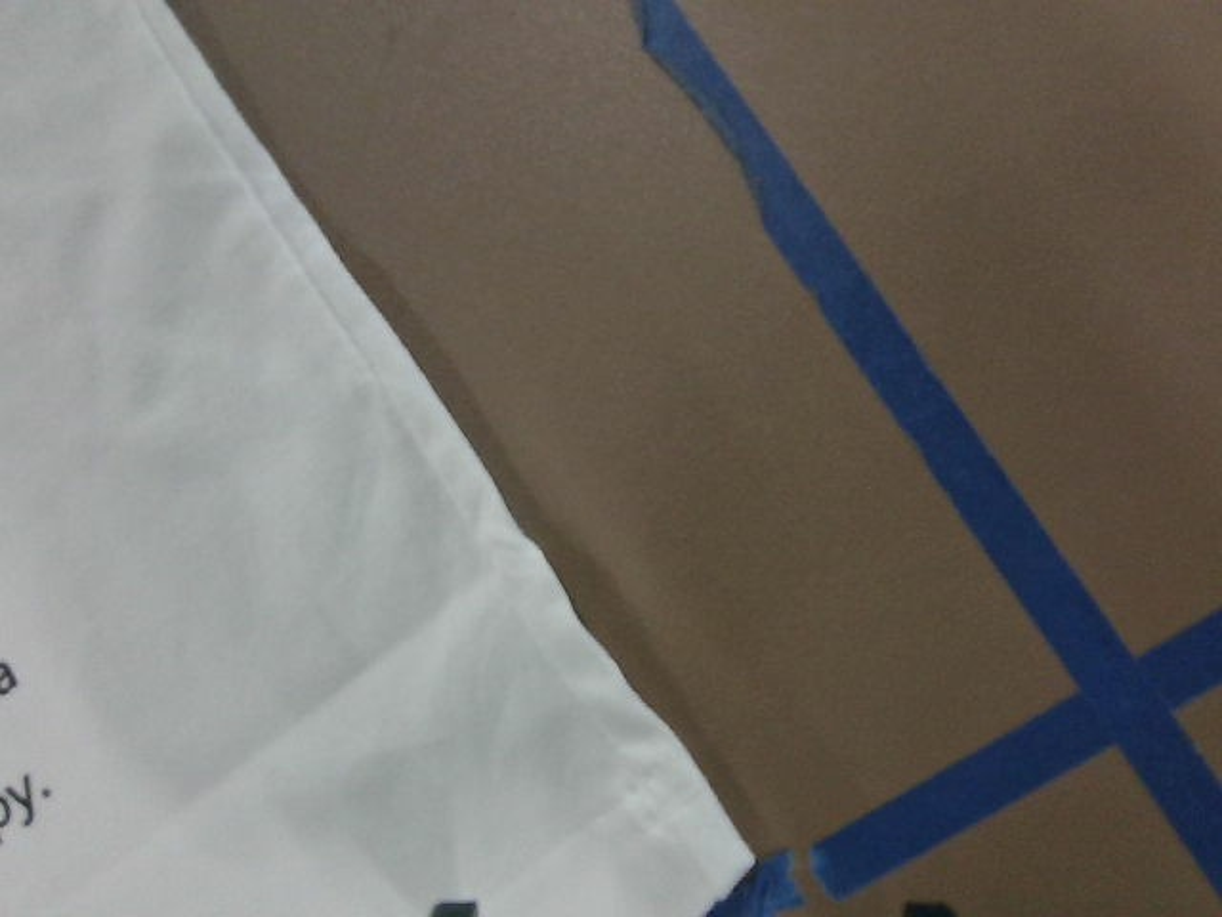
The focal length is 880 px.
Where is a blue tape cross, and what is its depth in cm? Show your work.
Position in the image: (1138, 721)
Opposite edges: (920, 454), (969, 420)
Apparent size = √((969 − 920)² + (454 − 420)²) = 60 px
True size ≈ 1.0 cm
Distance from the camera = focal length × true size ÷ apparent size = 880 × 1.0 ÷ 60 = 14.7 cm
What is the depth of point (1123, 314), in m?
0.149
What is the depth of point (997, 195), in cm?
15.3
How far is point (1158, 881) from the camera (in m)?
0.144
